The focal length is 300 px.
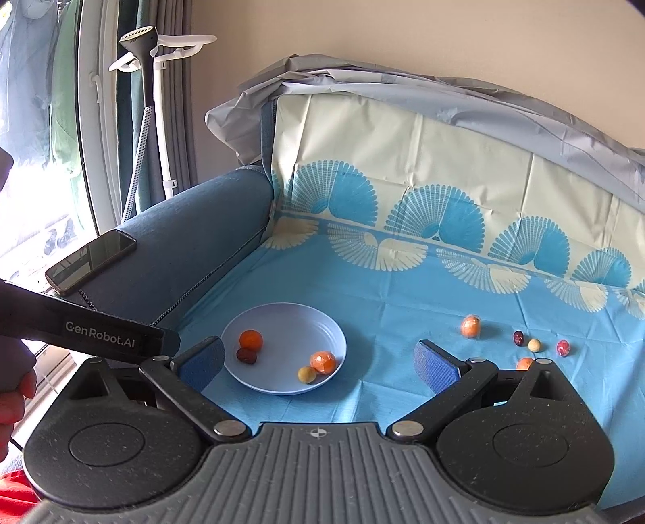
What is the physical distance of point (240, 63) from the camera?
866 millimetres

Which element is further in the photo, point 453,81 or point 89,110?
point 89,110

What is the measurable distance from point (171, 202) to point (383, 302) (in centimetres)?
48.7

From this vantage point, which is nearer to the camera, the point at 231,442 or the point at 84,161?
the point at 231,442

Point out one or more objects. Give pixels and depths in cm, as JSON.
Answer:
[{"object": "wrapped orange fruit", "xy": [322, 362], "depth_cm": 41.8}, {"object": "pale blue plate", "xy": [282, 318], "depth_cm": 52.4}, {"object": "small yellow fruit", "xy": [306, 374], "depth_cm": 41.0}, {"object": "black phone", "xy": [90, 260], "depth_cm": 36.1}, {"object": "orange mandarin", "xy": [251, 339], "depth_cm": 45.3}, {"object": "white stand", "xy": [157, 101], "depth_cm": 71.4}]

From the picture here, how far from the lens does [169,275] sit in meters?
0.47

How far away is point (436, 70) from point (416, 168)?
0.35 m

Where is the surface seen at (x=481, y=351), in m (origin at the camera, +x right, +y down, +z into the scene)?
(0.289, 0.145, 0.474)

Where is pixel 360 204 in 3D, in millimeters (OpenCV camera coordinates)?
(104, -174, 782)

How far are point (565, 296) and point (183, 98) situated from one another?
1426 mm

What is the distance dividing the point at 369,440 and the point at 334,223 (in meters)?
0.78

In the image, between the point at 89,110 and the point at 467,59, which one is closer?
the point at 467,59

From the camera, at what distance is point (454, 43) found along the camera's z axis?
0.65 m

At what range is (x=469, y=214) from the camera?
2.343 feet

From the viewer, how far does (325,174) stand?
0.77 meters

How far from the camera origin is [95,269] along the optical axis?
0.35 metres

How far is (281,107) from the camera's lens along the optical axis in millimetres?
758

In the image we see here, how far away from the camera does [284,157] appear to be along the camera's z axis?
2.611 ft
